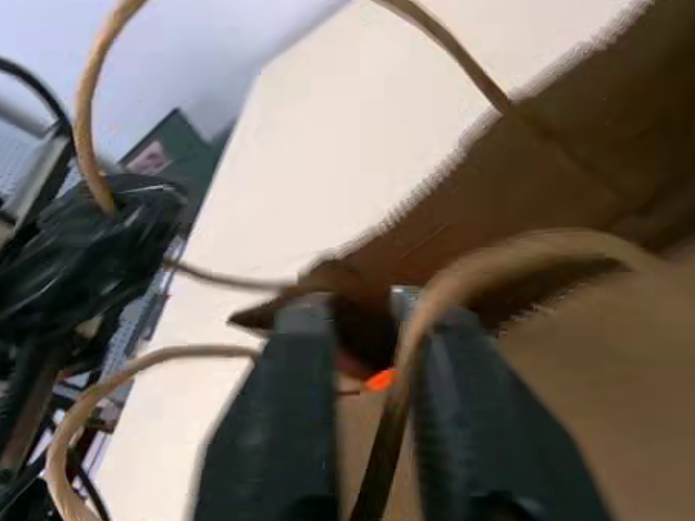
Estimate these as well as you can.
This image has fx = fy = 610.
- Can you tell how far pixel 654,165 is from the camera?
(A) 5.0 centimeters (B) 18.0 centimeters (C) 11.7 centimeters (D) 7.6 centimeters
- B
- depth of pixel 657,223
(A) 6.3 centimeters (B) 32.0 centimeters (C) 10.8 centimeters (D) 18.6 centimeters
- D
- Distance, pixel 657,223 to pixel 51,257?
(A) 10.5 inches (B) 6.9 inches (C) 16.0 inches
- B
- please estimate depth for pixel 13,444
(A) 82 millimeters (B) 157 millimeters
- B
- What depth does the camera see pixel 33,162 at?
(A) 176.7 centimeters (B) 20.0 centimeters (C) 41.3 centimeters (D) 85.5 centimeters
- B
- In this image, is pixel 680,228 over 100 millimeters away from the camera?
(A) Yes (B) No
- A
